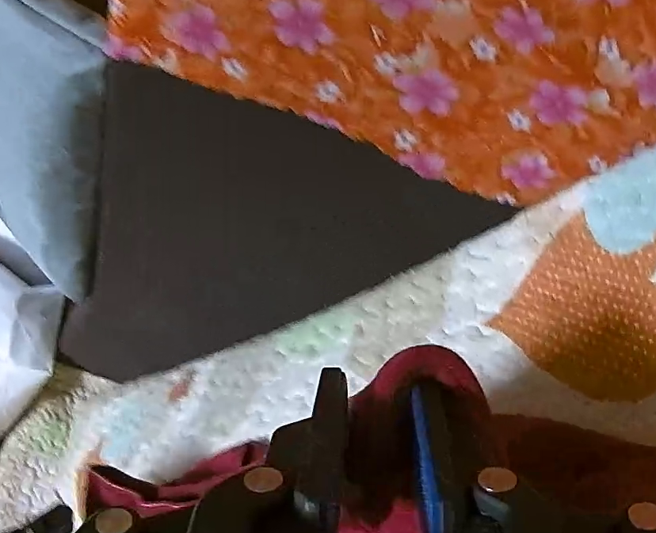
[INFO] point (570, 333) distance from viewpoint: 214 mm
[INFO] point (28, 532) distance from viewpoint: 253 mm
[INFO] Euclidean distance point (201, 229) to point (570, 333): 271 mm
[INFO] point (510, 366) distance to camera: 229 mm
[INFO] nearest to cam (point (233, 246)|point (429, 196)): point (429, 196)
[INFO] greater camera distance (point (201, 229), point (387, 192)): point (201, 229)
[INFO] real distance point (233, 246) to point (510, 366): 228 mm
